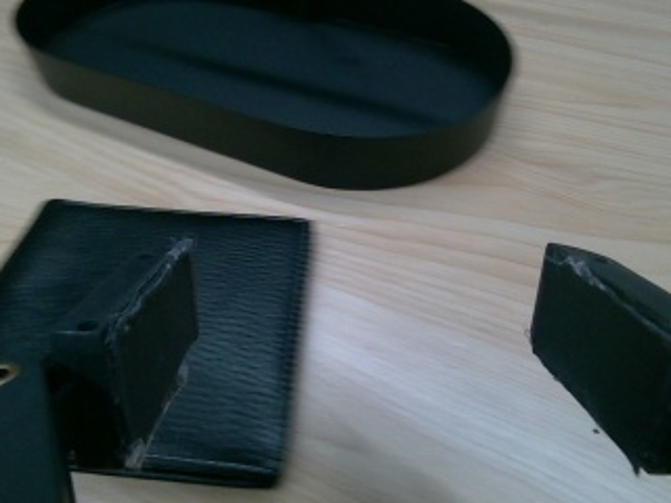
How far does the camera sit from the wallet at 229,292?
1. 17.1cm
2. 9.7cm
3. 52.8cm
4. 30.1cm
1

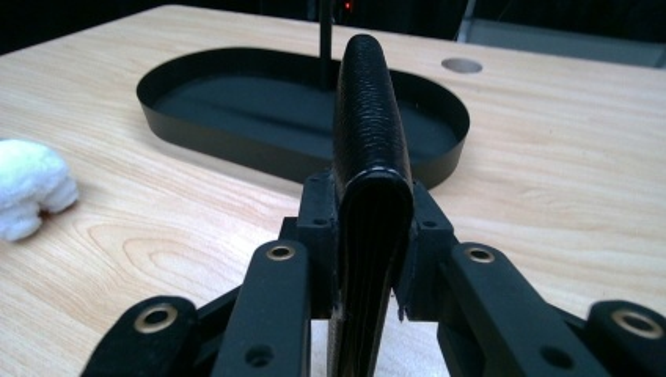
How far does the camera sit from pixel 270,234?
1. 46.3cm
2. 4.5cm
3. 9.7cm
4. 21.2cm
4

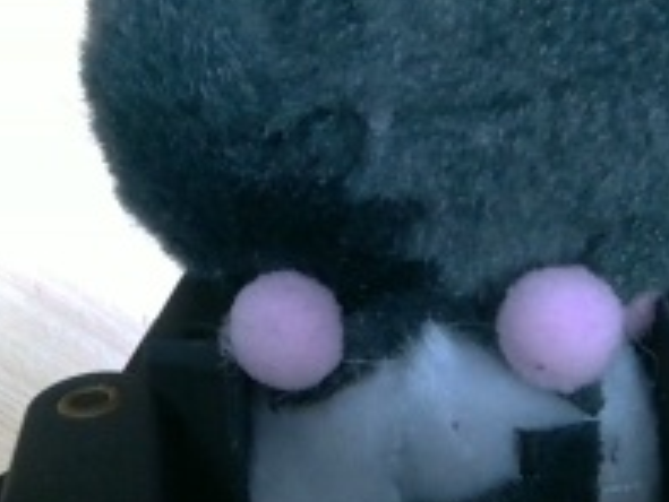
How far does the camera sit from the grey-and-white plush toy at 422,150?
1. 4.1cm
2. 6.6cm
2

